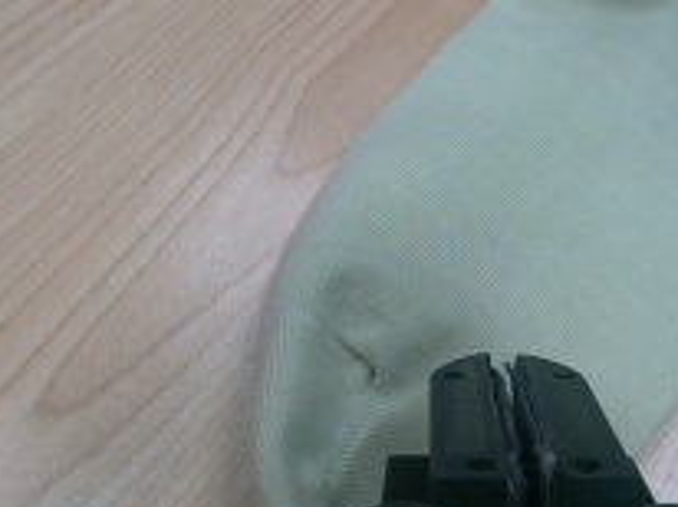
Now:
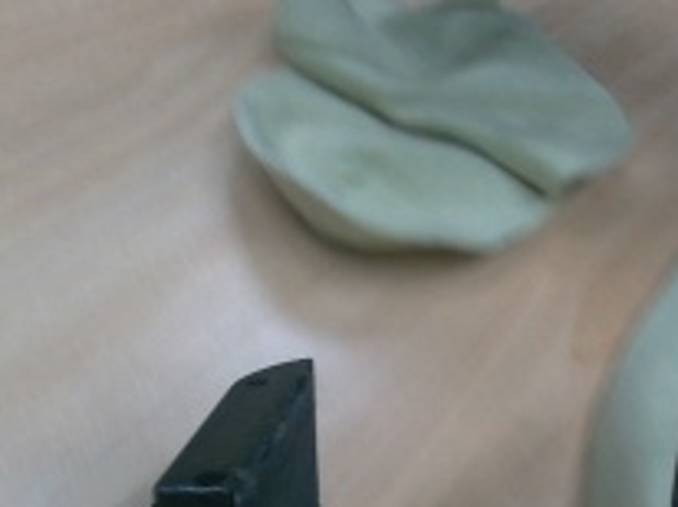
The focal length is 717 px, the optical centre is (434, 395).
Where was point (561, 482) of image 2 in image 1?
[246, 324]
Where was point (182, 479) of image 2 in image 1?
on the gripper
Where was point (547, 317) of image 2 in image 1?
[252, 131]
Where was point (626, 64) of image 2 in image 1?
out of view
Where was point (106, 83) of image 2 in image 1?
out of view
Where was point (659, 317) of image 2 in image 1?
[407, 115]
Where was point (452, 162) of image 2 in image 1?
out of view
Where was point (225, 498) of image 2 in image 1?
on the gripper
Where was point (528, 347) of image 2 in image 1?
[219, 168]
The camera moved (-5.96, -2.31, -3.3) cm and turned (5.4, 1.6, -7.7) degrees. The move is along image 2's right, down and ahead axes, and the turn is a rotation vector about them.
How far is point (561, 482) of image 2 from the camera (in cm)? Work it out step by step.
Match in image 1: (246, 324)
Lens distortion: small
With the camera's turn undone = (246, 324) rotated by (-5.4, -1.6, 7.7) degrees = (233, 365)
Parallax in x = 233 - 561 = -328 px
Pixels from centre = 233 - 434 = -201 px
Depth = (focal length * move right - pixels from centre * move ahead) / parallax = (717 * (-5.96) - (-201) * (-3.3)) / (-328) = (-4273.32 - 663.3) / (-328) = -4936.62 / (-328) = 15.1 cm
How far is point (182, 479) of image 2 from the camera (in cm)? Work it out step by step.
Match in image 1: it moves with the camera, so can't triangulate
Estimated depth ~ 6.9 cm
